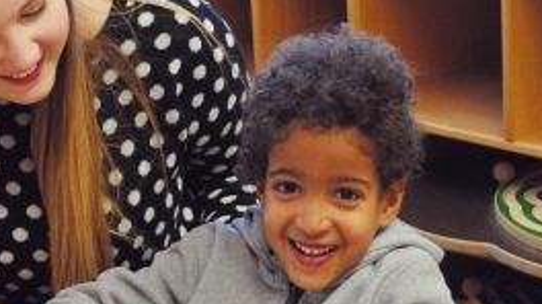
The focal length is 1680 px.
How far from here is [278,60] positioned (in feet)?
5.29

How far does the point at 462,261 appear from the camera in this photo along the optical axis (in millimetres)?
2440

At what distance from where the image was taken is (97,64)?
5.80ft

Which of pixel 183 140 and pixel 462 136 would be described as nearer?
pixel 183 140

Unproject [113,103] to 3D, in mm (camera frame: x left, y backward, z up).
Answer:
(167, -1784, 51)

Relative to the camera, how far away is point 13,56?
5.07 feet

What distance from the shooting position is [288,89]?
61.8 inches

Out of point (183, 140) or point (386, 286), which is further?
point (183, 140)

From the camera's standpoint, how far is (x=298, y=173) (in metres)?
1.57

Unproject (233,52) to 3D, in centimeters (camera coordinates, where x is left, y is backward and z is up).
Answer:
(4, -186, 11)

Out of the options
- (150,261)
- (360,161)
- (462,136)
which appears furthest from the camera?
(462,136)

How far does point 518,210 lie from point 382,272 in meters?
0.67

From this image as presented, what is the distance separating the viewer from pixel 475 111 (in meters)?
2.26

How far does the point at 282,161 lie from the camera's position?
1.57 m

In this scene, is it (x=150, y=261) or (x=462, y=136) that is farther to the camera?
(x=462, y=136)

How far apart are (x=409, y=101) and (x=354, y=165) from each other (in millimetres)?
92

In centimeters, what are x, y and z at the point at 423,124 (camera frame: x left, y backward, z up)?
(-20, -221, 4)

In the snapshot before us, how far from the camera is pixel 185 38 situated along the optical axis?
71.0 inches

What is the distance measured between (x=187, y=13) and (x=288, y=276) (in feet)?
1.14

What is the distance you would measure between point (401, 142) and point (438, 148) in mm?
890

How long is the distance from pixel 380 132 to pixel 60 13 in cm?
33

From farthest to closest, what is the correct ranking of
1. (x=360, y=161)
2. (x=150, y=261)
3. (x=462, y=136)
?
(x=462, y=136) → (x=150, y=261) → (x=360, y=161)

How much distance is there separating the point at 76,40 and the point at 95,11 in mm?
98
